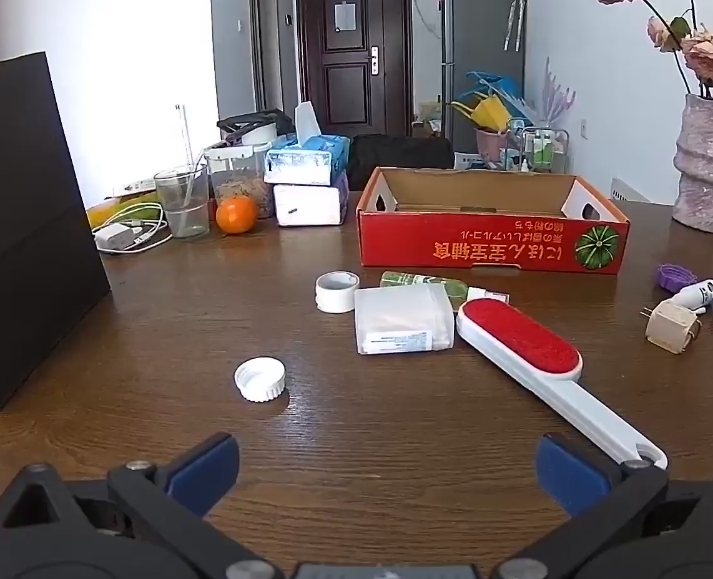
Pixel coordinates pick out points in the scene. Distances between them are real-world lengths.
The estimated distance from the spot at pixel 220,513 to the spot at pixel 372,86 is 486.1cm.
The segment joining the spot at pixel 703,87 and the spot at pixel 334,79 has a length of 448.5cm.
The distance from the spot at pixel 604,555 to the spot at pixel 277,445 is 28.6cm.
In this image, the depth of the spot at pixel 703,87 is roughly 55.7cm.
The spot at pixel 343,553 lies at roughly 23.4cm from the camera.
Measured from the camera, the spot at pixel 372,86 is 455.6cm away.
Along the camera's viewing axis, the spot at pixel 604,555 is 5.3cm out.
